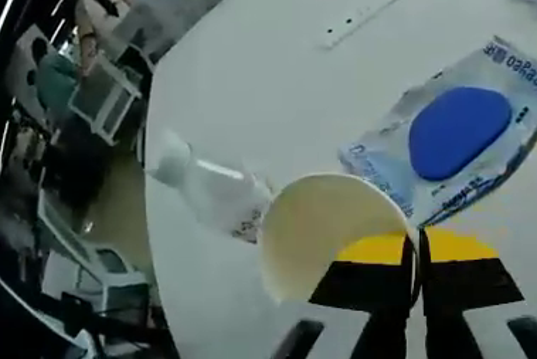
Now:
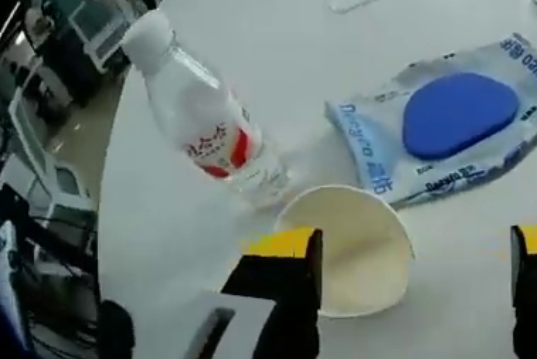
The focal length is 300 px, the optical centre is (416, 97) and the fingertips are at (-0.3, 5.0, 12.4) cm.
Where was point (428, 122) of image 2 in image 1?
[433, 145]
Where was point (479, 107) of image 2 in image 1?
[475, 119]
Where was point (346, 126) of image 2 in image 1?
[359, 168]
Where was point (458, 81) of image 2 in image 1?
[451, 98]
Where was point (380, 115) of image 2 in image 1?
[388, 149]
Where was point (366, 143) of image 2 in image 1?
[381, 178]
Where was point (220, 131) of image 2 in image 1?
[256, 212]
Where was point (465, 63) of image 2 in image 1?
[454, 78]
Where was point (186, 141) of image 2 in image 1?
[230, 228]
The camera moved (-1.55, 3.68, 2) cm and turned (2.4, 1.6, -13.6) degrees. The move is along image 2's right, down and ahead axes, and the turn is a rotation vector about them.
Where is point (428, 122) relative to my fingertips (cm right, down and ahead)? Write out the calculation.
In image 1: (433, 145)
Lens distortion: small
Without the rotation = (433, 145) rotated by (-2.4, -1.6, 13.6) degrees = (411, 160)
Disparity in y = 160 - 122 = 38 px
Pixels from centre = 160 - 97 = 63 px
Depth = (focal length × move down - pixels from centre × move ahead) / disparity = (300 × 3.68 - 63 × 2) / 38 = (1104 - 126) / 38 = 978 / 38 = 25.7 cm
Right of the camera = (x - centre x) × depth / focal length = (428 - 416) × 25.7 / 300 = 1.0 cm
Down from the camera = (y - centre y) × depth / focal length = (122 - 97) × 25.7 / 300 = 2.1 cm
From the fingertips = (right, down, depth) - fingertips = (1.0, 2.1, 25.7) - (-0.3, 5.0, 12.4) = (1.3, -2.9, 13.3) cm
Between the fingers? no
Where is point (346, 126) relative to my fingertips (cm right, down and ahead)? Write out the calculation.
In image 1: (359, 168)
Lens distortion: small
Without the rotation = (359, 168) rotated by (-2.4, -1.6, 13.6) degrees = (333, 165)
Disparity in y = 165 - 126 = 39 px
Pixels from centre = 165 - 97 = 68 px
Depth = (focal length × move down - pixels from centre × move ahead) / disparity = (300 × 3.68 - 68 × 2) / 39 = (1104 - 136) / 39 = 968 / 39 = 24.8 cm
Right of the camera ≈ -5.9 cm
Down from the camera ≈ 2.5 cm
From the fingertips = (right, down, depth) - fingertips = (-5.9, 2.5, 24.8) - (-0.3, 5.0, 12.4) = (-5.6, -2.5, 12.4) cm
Between the fingers? no
